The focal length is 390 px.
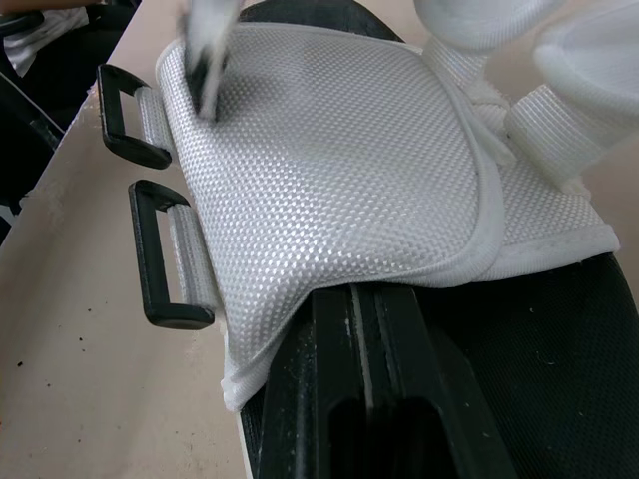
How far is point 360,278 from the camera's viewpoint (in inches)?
2.68

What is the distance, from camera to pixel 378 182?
0.259 ft

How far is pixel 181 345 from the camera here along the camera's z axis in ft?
0.40

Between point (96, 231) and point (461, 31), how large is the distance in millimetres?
153

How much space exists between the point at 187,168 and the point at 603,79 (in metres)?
0.10

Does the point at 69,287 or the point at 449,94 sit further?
the point at 69,287

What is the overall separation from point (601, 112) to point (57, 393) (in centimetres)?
16.5

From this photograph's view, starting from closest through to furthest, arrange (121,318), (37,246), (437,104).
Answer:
(437,104) < (121,318) < (37,246)

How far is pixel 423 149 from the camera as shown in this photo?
8.9cm

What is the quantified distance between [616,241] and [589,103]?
3.8 cm

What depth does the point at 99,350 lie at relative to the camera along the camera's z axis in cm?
12.5

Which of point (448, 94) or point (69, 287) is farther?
point (69, 287)

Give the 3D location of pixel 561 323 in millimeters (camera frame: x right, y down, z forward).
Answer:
(61, 21, 98)

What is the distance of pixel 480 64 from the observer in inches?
4.57

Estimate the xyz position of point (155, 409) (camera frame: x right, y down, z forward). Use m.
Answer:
(-0.046, 0.047, 0.109)

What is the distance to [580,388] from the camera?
0.09 meters

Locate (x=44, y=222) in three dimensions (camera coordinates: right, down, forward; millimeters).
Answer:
(-125, -9, 176)

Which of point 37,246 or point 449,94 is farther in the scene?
point 37,246

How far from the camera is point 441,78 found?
0.366ft

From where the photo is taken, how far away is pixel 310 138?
0.284ft

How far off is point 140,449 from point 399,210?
0.09 meters

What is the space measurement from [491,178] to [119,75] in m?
0.11

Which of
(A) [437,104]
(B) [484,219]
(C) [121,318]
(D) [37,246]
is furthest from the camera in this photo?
(D) [37,246]
